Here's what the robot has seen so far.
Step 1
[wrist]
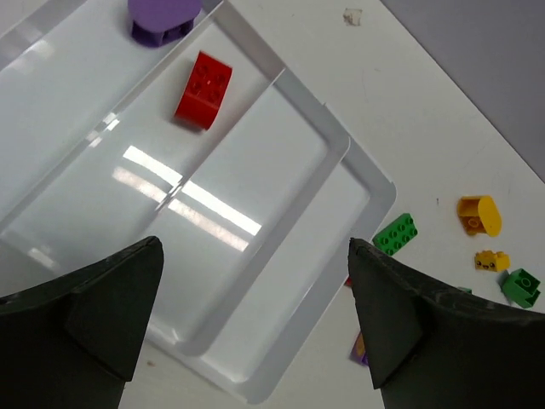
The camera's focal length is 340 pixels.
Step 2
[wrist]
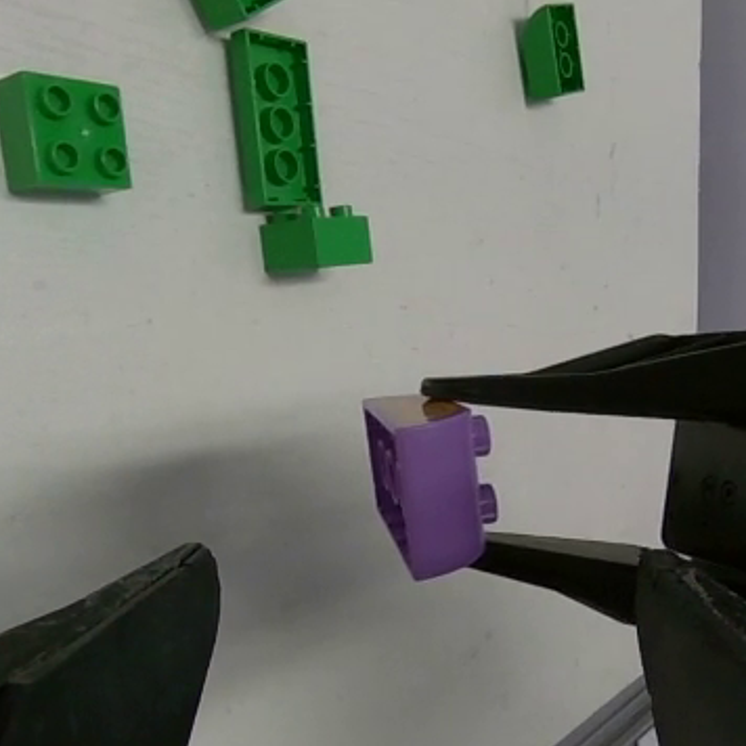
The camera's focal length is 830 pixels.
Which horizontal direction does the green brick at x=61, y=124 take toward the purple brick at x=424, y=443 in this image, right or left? right
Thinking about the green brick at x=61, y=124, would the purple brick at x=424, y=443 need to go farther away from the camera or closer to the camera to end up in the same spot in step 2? farther
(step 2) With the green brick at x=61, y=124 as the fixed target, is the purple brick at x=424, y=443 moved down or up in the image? up
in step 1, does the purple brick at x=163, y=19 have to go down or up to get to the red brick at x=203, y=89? down
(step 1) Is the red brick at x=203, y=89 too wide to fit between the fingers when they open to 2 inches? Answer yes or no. no
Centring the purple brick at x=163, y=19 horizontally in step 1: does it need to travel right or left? right
